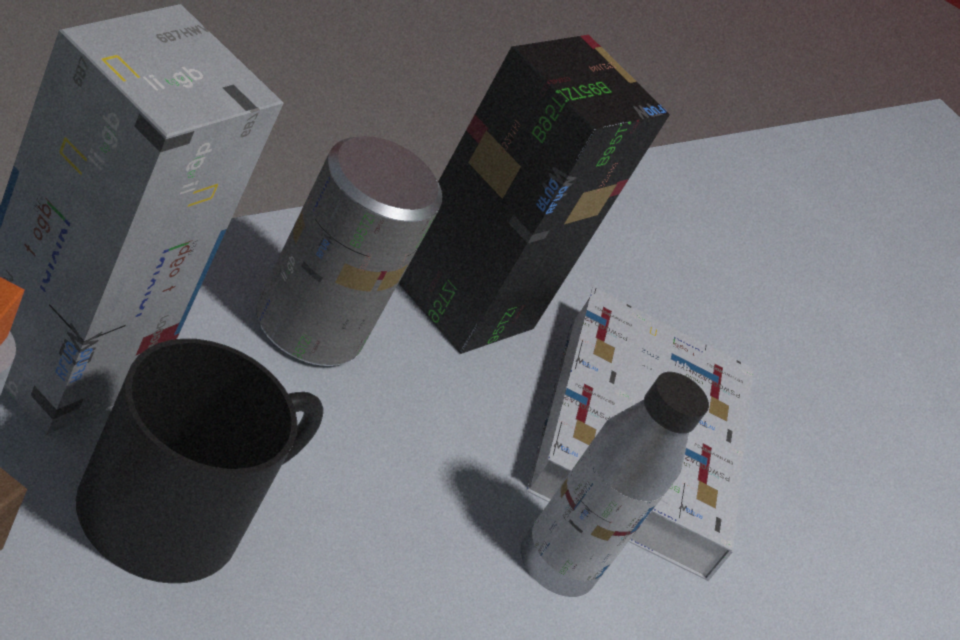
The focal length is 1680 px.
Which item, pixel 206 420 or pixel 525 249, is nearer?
pixel 206 420

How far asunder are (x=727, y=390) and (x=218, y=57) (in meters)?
0.43

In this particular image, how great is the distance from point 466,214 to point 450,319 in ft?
0.22

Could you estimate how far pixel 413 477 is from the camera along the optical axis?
920 millimetres

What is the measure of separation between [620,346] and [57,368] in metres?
0.37

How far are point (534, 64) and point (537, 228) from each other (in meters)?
0.09

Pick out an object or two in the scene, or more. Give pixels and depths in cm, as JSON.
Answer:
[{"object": "mug", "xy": [171, 493], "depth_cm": 75.6}]

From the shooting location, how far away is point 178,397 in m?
0.82

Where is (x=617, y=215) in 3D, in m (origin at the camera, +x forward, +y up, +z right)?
(1.198, 0.075, 0.098)

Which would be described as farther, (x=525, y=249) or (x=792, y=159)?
(x=792, y=159)

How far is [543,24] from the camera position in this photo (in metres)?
2.93

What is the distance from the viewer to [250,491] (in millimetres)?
769

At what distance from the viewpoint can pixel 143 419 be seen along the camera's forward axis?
82.7 cm

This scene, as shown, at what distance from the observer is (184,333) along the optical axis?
92.4 cm

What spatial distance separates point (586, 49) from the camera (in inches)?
37.98

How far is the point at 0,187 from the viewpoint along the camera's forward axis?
6.702ft

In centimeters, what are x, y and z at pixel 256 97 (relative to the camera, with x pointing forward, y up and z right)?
(76.0, 10.1, -10.1)
